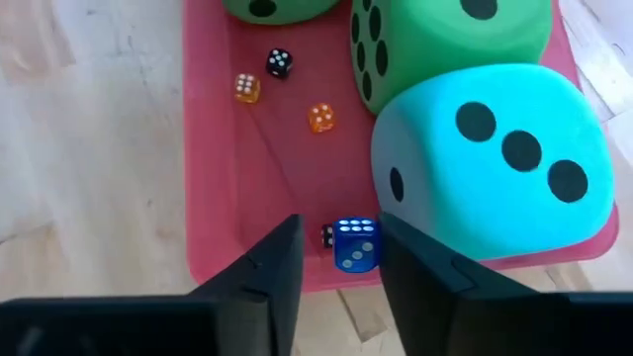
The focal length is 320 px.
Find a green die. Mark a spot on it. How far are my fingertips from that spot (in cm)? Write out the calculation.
Where the fingertips would meet: at (346, 232), depth: about 10.9 cm
Green die: at (420, 39), depth: about 13.8 cm
Forward = object depth - fingertip depth = 13.8 - 10.9 = 2.9 cm
Right of the fingertips: about 3.5 cm
Down from the fingertips: about -7.8 cm
Distance = sqrt(forward^2 + right^2 + down^2) = sqrt(2.9^2 + 3.5^2 + (-7.8)^2) = 9.0 cm
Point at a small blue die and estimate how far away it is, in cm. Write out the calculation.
Location: (357, 230)
Edge pixels: (356, 217), (356, 272)
Size in pixels = 272 - 217 = 55 px
Physical size: about 1.7 cm
Distance = focal length * physical size / size in pixels = 320 * 1.7 / 55 = 9.9 cm
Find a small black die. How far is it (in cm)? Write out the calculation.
Location: (280, 57)
Edge pixels: (274, 76), (283, 49)
Size in pixels = sqrt((283 - 274)^2 + (76 - 49)^2) = 28 px
Physical size: about 1.8 cm
Distance = focal length * physical size / size in pixels = 320 * 1.8 / 28 = 20.6 cm
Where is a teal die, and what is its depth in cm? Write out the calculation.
Location: (491, 161)
Edge pixels: (476, 67), (505, 256)
Size in pixels = sqrt((505 - 476)^2 + (256 - 67)^2) = 191 px
Physical size: about 7.8 cm
Distance = focal length * physical size / size in pixels = 320 * 7.8 / 191 = 13.1 cm
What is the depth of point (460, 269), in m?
0.067
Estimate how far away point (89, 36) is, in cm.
21.3
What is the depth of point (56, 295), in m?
0.180
